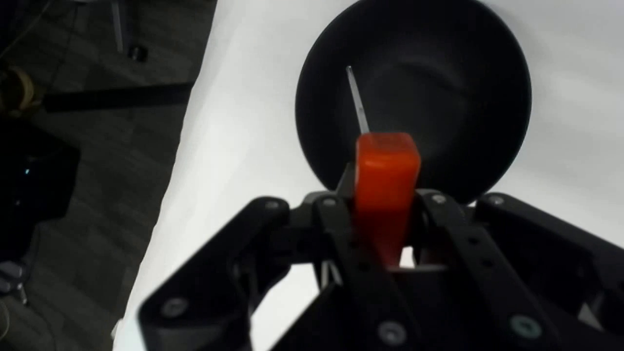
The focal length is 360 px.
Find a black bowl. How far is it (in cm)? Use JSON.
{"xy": [468, 98], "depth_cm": 31.2}
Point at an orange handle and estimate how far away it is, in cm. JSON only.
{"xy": [387, 167], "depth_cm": 12.2}
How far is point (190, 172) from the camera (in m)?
0.440
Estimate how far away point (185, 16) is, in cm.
140.8
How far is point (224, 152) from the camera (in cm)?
41.6
